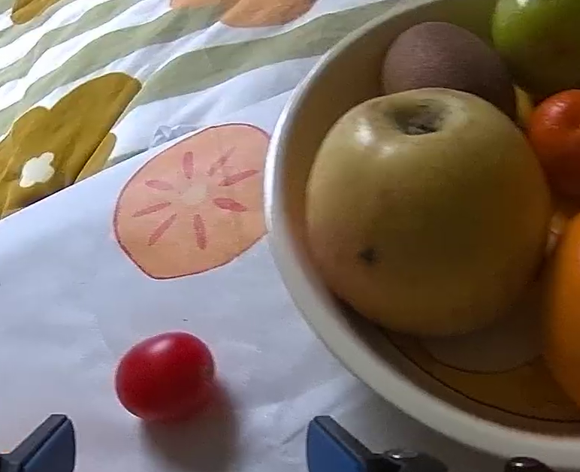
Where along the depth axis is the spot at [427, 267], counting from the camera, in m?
Somewhere near 0.140 metres.
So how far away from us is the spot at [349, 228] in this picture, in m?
About 0.147 metres.
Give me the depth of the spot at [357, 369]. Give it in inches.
About 5.7 inches.
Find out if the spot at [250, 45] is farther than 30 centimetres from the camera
Yes
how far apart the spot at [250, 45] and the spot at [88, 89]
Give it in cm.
About 21.3 centimetres apart.
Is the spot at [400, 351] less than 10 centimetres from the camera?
No
